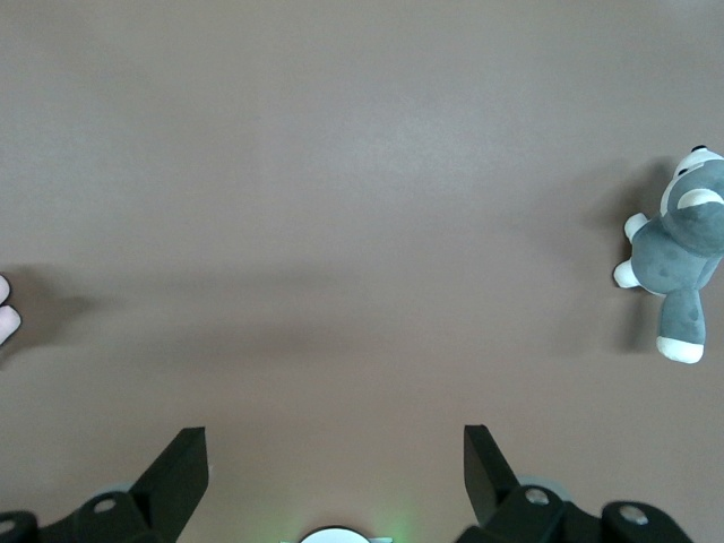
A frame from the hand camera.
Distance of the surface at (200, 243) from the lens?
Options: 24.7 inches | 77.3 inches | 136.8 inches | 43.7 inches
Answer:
24.7 inches
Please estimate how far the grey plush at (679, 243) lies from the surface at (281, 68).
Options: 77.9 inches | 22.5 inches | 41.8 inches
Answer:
22.5 inches
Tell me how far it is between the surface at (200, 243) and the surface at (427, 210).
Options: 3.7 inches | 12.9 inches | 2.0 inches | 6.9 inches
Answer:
12.9 inches
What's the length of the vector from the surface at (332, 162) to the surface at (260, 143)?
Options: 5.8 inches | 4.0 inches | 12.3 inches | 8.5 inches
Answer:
4.0 inches
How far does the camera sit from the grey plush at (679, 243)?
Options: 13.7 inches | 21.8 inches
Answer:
21.8 inches
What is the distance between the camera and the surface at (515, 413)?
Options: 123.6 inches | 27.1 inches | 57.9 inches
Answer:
27.1 inches
